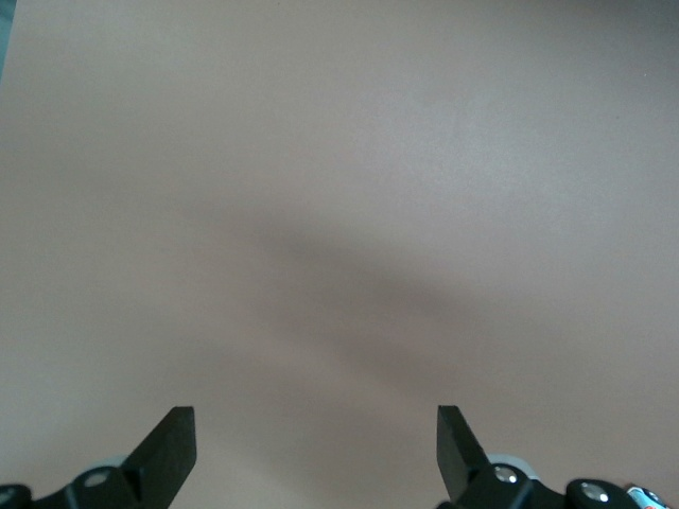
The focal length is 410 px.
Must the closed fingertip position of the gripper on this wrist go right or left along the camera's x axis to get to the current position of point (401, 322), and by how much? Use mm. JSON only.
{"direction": "right", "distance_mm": 81}

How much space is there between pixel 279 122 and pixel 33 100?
348 mm

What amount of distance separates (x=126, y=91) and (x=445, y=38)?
0.40 meters

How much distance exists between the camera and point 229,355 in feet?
1.80

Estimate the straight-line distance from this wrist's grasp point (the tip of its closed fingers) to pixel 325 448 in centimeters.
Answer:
42.2

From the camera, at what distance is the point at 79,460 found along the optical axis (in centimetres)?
62.0

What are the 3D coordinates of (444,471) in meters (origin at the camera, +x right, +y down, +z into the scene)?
(0.034, 0.072, 0.139)

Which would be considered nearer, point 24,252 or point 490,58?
point 490,58

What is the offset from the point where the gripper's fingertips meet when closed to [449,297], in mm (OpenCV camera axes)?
(136, -17, 320)

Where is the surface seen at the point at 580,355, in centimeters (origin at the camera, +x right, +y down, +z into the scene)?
(27.2, 11.0, 46.6)

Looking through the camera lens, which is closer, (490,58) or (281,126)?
(490,58)

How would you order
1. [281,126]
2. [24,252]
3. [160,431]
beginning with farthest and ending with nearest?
[24,252]
[281,126]
[160,431]

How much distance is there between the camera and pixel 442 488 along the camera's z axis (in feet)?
1.70

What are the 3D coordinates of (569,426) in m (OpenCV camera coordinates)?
(0.266, 0.197, 0.479)

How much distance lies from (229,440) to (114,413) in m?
0.18

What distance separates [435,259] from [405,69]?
217 mm

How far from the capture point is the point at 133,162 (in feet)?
1.75

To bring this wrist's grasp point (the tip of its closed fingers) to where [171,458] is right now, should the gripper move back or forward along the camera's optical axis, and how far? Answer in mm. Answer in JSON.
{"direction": "back", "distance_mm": 34}

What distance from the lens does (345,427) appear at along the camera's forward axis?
53.2 centimetres

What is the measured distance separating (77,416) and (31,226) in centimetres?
28.7

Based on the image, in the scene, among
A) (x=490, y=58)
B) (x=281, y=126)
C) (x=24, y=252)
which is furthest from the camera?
(x=24, y=252)

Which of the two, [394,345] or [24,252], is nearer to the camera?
[394,345]

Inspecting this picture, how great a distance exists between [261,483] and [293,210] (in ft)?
1.25

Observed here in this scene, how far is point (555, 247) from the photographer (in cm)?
45.4

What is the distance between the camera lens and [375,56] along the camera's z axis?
461 mm

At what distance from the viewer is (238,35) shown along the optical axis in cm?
48.6

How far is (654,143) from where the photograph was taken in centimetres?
42.2
